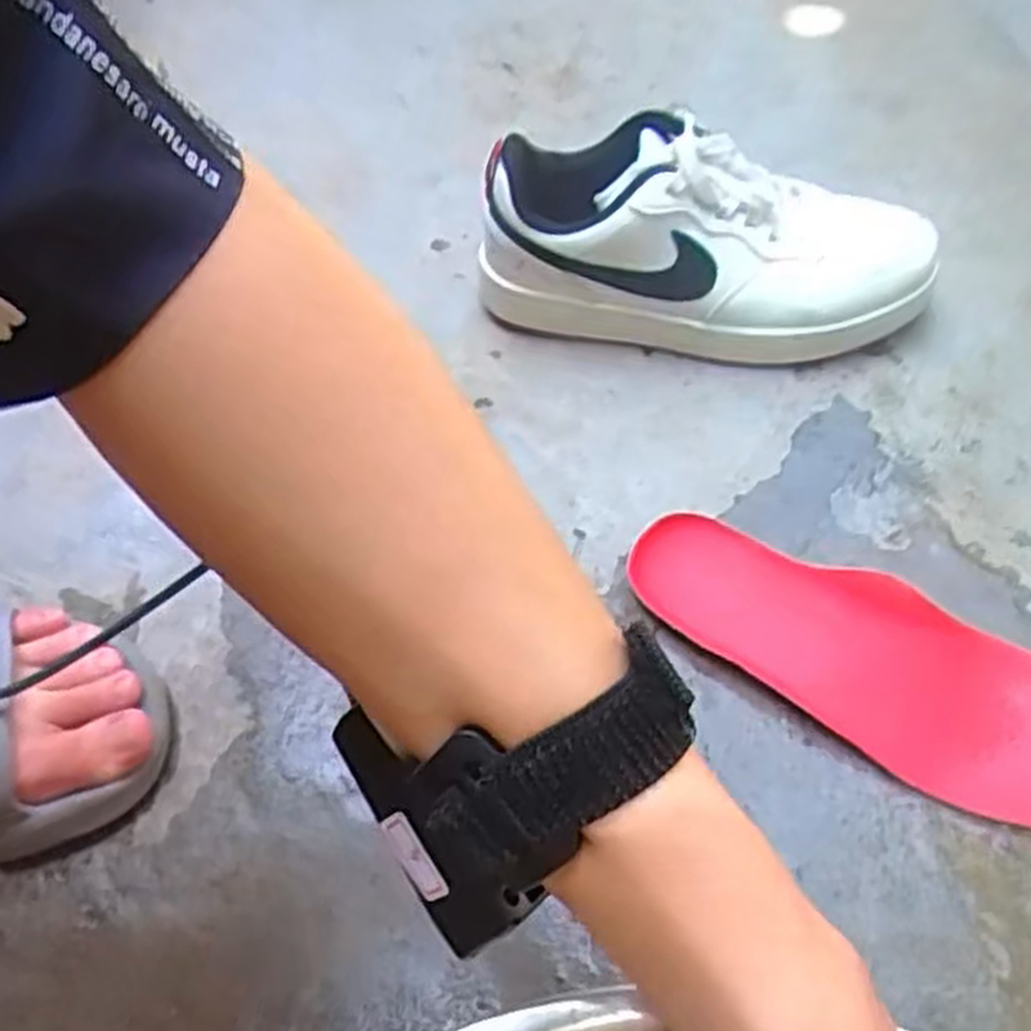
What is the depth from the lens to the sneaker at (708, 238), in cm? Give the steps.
Opposite edges: (482, 200), (937, 273)
Real span parallel to the image plane: about 26.9 cm
Span in the image = sqrt((937 - 482)^2 + (273 - 200)^2) = 461 px
Focal length: about 970 px
Depth = focal length * real span / span in the image = 970 * 26.9 / 461 = 56.6 cm
